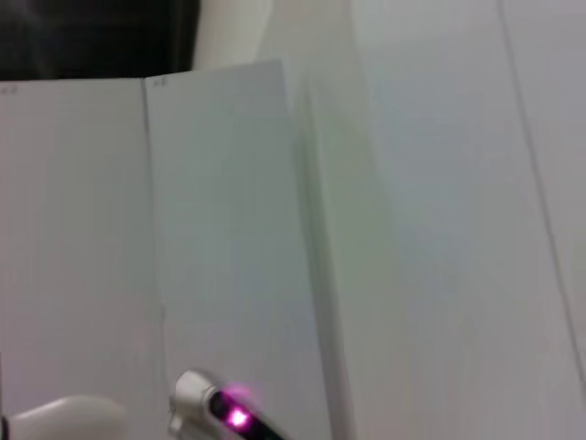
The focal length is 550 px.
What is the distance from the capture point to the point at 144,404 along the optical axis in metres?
1.278

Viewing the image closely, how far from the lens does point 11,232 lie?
133.5 cm

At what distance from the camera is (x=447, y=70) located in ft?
2.442

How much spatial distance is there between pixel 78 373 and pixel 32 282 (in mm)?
240

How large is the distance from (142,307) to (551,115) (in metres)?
1.039

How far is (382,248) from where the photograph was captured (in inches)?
39.16

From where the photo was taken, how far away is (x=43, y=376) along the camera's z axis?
127.5 centimetres

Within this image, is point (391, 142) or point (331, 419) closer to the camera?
point (391, 142)

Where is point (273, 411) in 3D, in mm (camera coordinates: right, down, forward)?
(-59, 431, 1270)

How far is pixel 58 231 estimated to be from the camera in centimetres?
135.0

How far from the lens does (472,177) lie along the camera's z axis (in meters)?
0.704

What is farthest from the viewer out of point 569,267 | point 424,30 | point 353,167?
point 353,167

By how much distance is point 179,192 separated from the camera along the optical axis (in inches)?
55.00

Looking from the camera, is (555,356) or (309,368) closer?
(555,356)

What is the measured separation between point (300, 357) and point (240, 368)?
14.3 centimetres

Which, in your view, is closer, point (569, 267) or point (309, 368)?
point (569, 267)

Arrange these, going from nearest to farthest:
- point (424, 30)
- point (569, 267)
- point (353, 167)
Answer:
point (569, 267) < point (424, 30) < point (353, 167)

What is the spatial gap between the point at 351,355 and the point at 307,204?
1.422 feet

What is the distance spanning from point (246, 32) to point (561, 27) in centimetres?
177.7

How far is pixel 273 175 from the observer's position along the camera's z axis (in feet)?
4.628

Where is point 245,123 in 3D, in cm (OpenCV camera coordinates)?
(-13.9, -25.7, 144.5)

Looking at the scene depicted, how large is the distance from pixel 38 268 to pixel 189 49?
125.30 inches

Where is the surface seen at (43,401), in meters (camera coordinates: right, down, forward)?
(-0.576, 0.406, 1.262)
